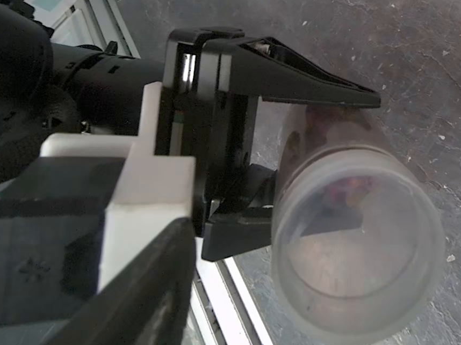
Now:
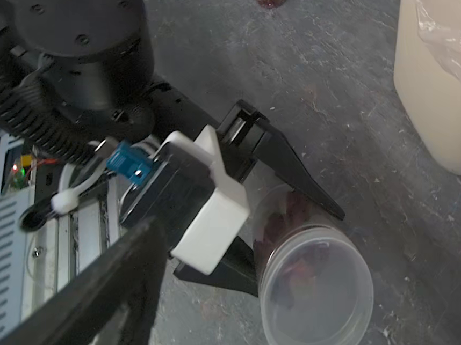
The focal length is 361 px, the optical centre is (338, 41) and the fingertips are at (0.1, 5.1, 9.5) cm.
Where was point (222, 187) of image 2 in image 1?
[123, 194]
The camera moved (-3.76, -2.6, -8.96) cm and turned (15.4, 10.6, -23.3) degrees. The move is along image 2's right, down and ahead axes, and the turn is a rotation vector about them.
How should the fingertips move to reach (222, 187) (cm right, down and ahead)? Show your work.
In image 1: (123, 194)
Lens distortion: small
Corrected for the turn = (123, 194) rotated by (-15.4, -10.6, 23.3) degrees = (-106, 209)
Parallax in x = -106 - 222 = -328 px
Pixels from centre = -106 - 338 = -444 px
Depth = (focal length * move right - pixels from centre * move ahead) / parallax = (361 * (-3.76) - (-444) * (-8.96)) / (-328) = (-1357.36 - 3978.24) / (-328) = -5335.6 / (-328) = 16.3 cm
Right of the camera ~ -5.3 cm
Down from the camera ~ 6.2 cm
Offset = (right, down, depth) - fingertips = (-5.3, 6.2, 16.3) - (0.1, 5.1, 9.5) = (-5.4, 1.1, 6.8) cm
If I closed now, would that point be between the fingertips? no
